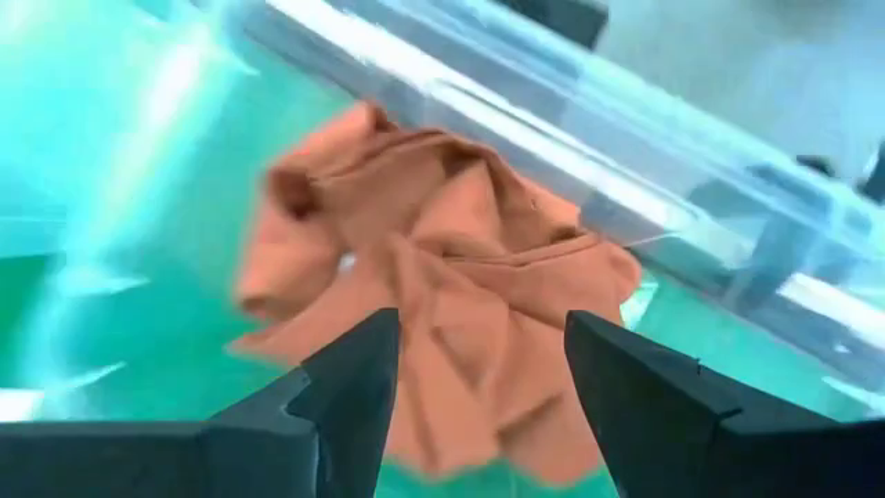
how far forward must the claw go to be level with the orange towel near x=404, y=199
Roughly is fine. 15 centimeters
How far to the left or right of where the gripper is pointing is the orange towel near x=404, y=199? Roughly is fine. Left by 4 centimeters
